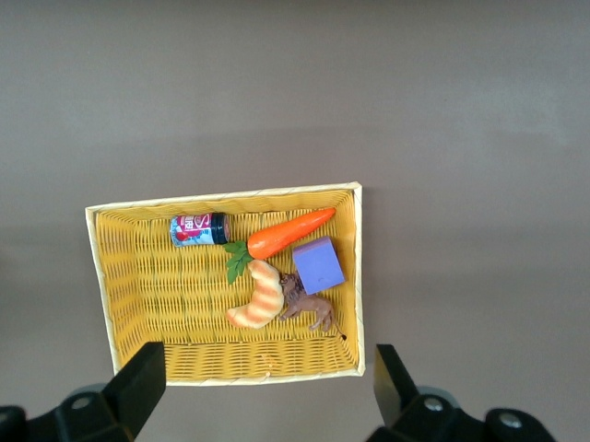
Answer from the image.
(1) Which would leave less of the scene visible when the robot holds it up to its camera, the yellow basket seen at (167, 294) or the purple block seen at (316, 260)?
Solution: The yellow basket.
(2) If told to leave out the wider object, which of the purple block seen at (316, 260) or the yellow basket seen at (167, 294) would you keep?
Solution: The purple block.
